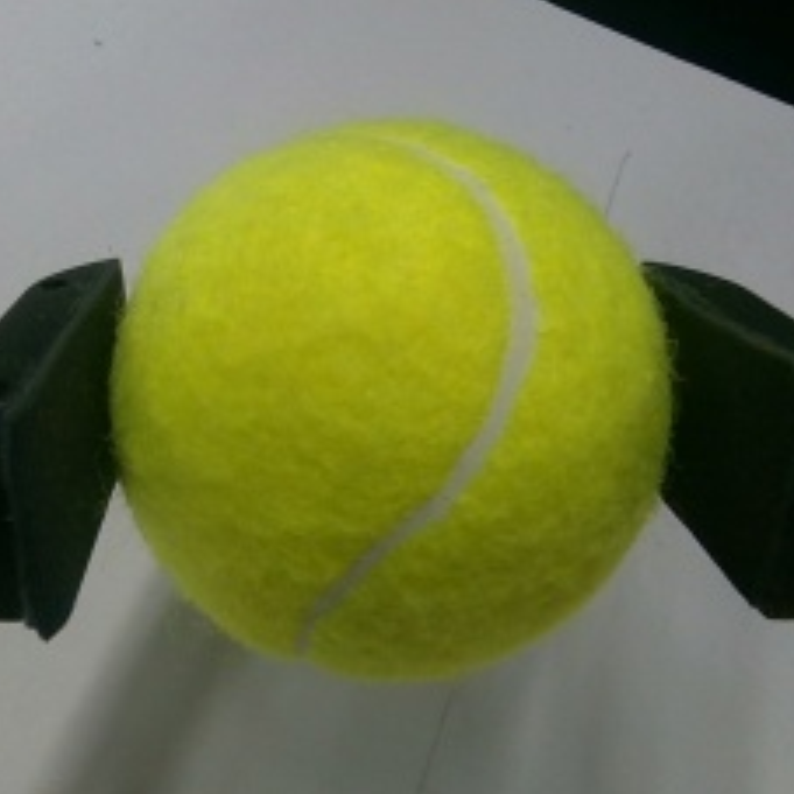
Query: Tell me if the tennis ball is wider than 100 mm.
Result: no
